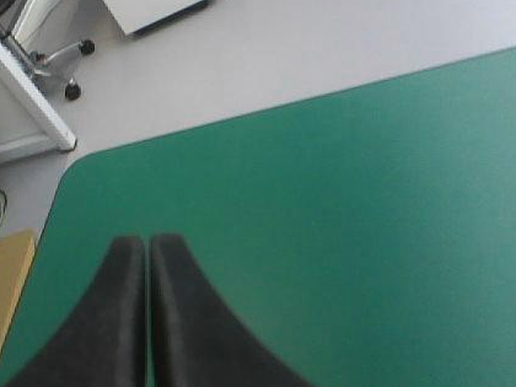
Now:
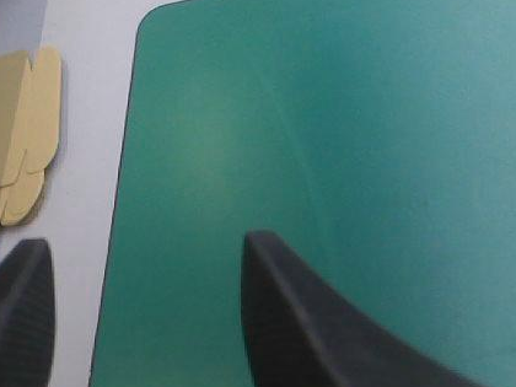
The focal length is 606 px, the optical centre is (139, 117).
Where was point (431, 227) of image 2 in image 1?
out of view
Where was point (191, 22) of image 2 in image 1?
[115, 167]
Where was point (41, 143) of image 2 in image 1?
hidden
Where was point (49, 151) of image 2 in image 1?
hidden
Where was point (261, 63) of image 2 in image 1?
[178, 208]
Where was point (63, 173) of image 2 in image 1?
hidden
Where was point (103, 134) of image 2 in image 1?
hidden
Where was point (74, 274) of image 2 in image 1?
out of view
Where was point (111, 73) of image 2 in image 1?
hidden
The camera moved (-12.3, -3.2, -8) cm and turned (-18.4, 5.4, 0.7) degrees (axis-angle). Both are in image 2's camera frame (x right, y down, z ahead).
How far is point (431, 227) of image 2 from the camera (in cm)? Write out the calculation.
In image 1: out of view, so can't triangulate
Depth ~ 41.9 cm
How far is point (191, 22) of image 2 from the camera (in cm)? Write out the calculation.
In image 1: (115, 167)
Lens distortion: small
Corrected for the turn = (115, 167) rotated by (18.4, -5.4, -0.7) degrees = (55, -30)
Shift in x = 55 - 191 = -136 px
Pixels from centre = 55 - 139 = -84 px
Depth = (focal length * move right - pixels from centre * move ahead) / shift = (606 * (-12.3) - (-84) * (-8)) / (-136) = (-7453.8 - 672) / (-136) = -8125.8 / (-136) = 59.7 cm
